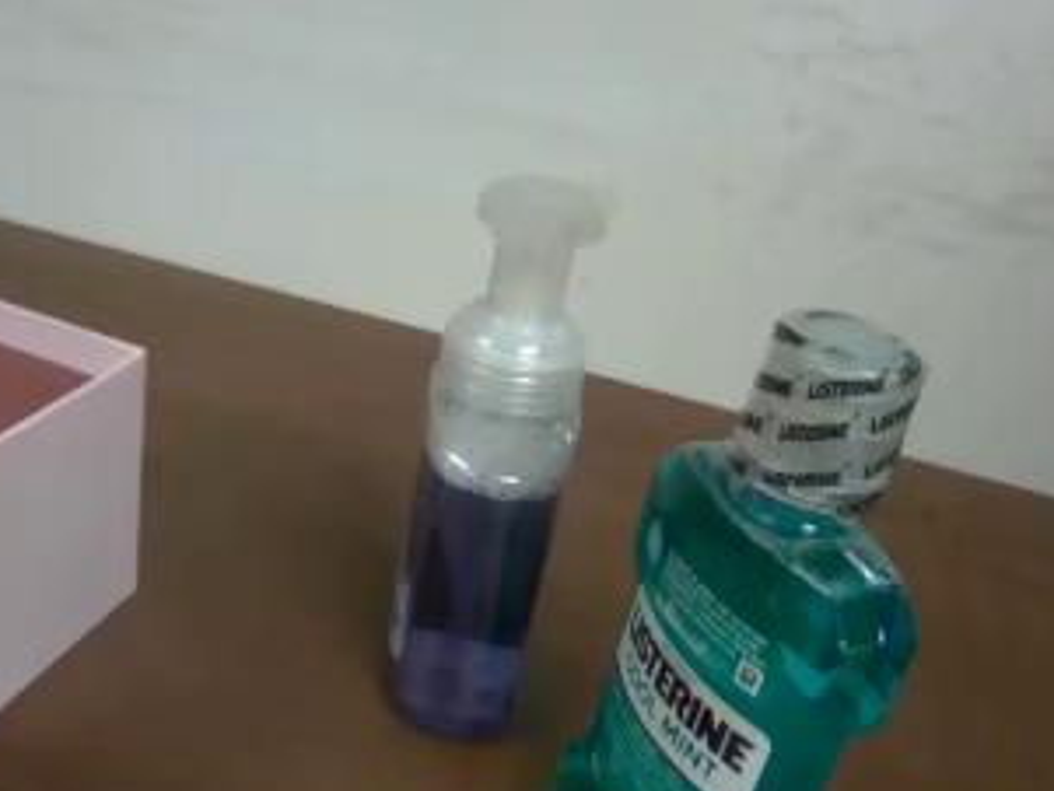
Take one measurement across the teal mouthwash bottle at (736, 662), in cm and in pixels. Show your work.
Physical span ≈ 6.2 cm
Edges: (628, 628), (888, 711)
Span in pixels = √((888 - 628)² + (711 - 628)²) = 273 px
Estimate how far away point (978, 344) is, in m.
0.575
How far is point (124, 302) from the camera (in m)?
0.606
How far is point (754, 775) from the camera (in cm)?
24.1
